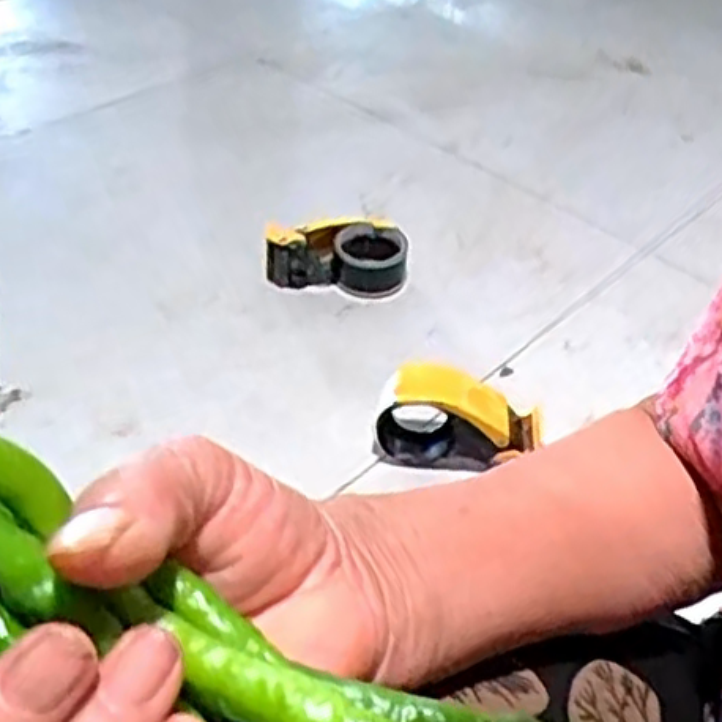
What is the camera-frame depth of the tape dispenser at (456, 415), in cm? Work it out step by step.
Opposite edges: (377, 413), (540, 426)
True size parallel to the image plane ≈ 18.0 cm
Size in pixels = sqrt((540 - 377)^2 + (426 - 413)^2) = 164 px
Focal length ≈ 940 px
Distance = focal length * true size / size in pixels = 940 * 18.0 / 164 = 103.2 cm
